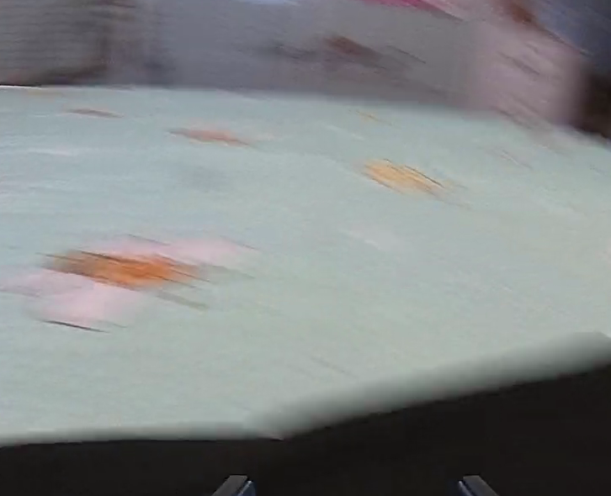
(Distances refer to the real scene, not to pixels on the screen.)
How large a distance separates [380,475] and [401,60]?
7.937 feet

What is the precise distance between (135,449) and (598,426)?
0.769 feet

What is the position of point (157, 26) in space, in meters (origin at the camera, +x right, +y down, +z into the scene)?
(-0.603, -0.911, 2.401)

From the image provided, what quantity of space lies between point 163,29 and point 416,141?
1633mm

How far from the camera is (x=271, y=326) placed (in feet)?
1.32

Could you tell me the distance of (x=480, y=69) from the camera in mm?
2492

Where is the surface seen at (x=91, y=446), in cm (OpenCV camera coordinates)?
(-8.8, 7.7, 23.4)

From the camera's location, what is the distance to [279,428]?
298mm

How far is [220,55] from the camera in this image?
2.46 metres

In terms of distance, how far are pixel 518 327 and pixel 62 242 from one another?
37.3 cm

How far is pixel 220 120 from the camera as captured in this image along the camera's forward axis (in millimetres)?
1161

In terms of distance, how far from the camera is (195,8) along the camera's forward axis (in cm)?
238.6

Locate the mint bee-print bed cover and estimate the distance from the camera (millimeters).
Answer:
(281, 314), 420 millimeters

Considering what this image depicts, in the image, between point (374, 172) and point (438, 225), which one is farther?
point (374, 172)

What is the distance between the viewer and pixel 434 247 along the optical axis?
59.3cm

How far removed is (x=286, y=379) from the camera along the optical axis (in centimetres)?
34.3

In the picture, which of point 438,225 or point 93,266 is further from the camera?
point 438,225

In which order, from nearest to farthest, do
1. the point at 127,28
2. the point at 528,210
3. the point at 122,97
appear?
the point at 528,210, the point at 122,97, the point at 127,28
